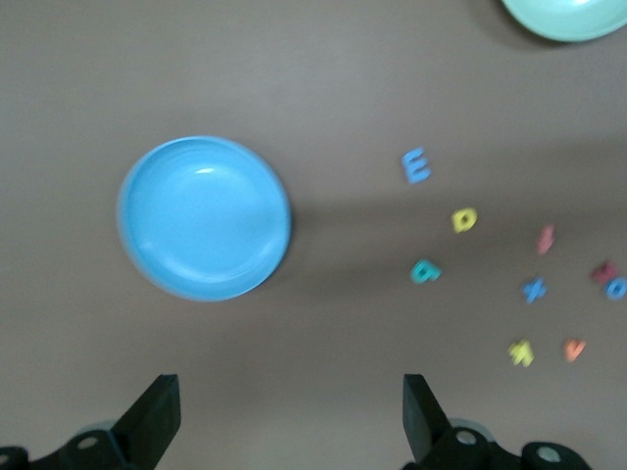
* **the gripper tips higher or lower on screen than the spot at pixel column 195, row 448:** higher
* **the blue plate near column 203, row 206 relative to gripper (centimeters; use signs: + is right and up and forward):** -12.9, 7.6, 30.6
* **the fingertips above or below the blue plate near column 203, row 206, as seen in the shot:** below
